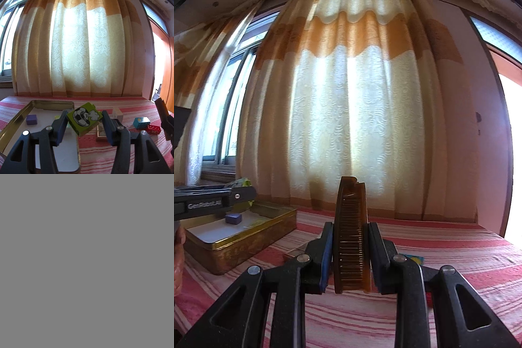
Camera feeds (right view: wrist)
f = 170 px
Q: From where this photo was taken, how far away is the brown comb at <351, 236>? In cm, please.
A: 10.6 cm
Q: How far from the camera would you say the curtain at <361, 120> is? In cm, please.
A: 58.5 cm
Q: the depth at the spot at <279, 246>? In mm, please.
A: 285 mm
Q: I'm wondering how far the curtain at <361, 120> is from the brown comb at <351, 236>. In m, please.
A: 0.537 m
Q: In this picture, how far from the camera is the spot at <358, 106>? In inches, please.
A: 23.4 in
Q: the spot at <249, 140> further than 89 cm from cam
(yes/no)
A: no
